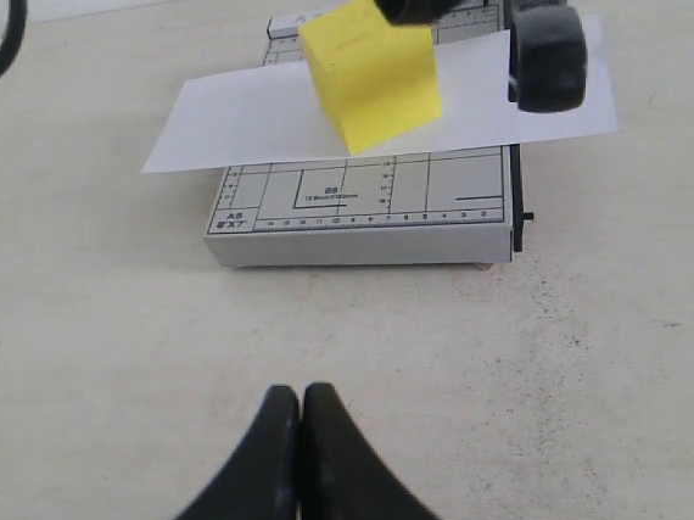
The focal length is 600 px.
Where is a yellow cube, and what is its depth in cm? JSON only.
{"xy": [373, 73], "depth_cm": 33.5}
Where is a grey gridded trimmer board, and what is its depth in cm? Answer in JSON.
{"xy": [367, 224], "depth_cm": 33.5}
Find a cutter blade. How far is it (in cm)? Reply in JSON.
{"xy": [549, 55], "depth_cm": 17.0}
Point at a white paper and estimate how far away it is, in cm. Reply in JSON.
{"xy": [246, 122], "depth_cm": 42.3}
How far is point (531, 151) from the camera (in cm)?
38.4
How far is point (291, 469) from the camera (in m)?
0.089
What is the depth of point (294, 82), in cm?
43.5
